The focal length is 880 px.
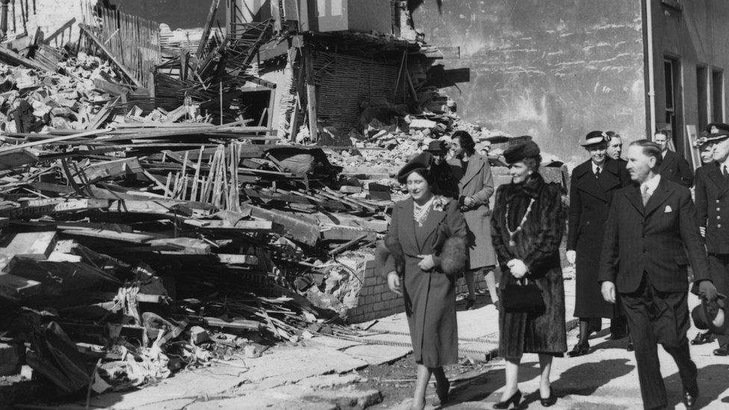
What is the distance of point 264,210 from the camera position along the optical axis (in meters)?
10.0

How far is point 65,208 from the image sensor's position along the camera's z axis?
24.7 ft

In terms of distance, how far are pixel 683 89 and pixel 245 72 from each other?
10.9 m

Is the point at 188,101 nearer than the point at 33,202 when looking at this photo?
No

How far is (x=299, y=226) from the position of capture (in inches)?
382

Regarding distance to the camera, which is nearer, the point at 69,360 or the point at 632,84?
the point at 69,360

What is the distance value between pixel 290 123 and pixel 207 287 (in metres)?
9.21

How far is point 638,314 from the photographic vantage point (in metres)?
5.93

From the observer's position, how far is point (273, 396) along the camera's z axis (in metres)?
6.45

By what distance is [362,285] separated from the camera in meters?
9.35

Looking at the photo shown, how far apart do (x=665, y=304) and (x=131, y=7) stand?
16836mm

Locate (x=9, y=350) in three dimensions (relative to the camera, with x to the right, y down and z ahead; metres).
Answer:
(-2.41, 0.99, 5.95)

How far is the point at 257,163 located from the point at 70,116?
6.09m

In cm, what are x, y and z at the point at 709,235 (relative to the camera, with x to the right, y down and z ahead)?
(311, 28, 791)

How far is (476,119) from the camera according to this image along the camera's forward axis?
2102cm

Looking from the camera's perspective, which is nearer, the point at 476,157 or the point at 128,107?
the point at 476,157

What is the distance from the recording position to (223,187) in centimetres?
990

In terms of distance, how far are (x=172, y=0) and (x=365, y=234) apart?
11496 mm

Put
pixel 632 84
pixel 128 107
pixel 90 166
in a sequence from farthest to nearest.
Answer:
pixel 632 84 → pixel 128 107 → pixel 90 166

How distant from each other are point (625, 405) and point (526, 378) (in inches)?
44.5

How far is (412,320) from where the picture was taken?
629 centimetres

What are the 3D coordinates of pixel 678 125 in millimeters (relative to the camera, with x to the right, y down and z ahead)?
(7660, -1931, 21359)

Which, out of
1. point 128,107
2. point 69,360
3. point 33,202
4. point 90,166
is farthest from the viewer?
point 128,107
